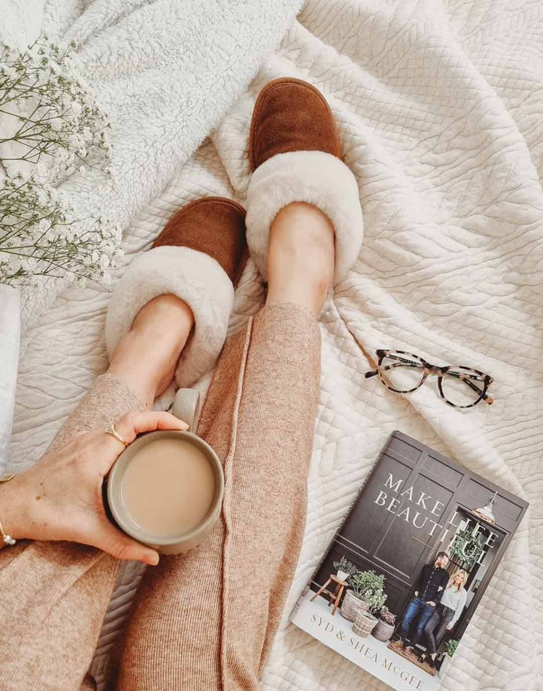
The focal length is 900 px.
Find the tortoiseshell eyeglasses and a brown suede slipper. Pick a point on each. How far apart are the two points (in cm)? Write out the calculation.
Tortoiseshell eyeglasses: at (418, 372), depth ≈ 97.2 cm
Brown suede slipper: at (299, 170), depth ≈ 101.2 cm
Difference in the image plane ≈ 26.0 cm
Depth difference = 101.2 − 97.2 = 4.0 cm
Straight-line distance = √(difference in the image plane² + depth difference²) = √(26.0² + 4.0²) = 26.3 cm
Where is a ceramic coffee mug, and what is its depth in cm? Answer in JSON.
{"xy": [123, 461], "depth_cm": 74.9}
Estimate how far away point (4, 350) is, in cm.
88.5
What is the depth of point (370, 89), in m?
1.062
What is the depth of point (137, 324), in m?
0.937
